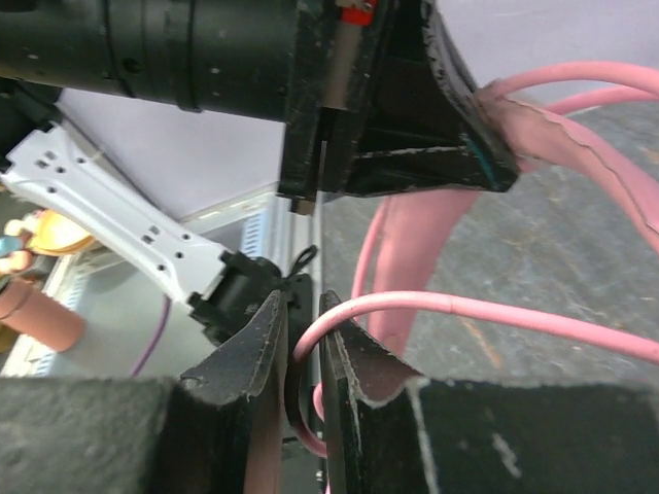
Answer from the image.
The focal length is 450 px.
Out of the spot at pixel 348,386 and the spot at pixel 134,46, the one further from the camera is the spot at pixel 134,46.
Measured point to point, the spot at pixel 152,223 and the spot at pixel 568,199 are 0.416 metres apart.
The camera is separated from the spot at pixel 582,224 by 0.452 metres.
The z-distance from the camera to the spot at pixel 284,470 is 0.415 metres.
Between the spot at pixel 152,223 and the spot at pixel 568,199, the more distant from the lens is the spot at pixel 568,199.
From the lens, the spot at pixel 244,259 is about 0.392 metres away.
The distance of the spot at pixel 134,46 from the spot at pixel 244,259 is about 0.268 metres.
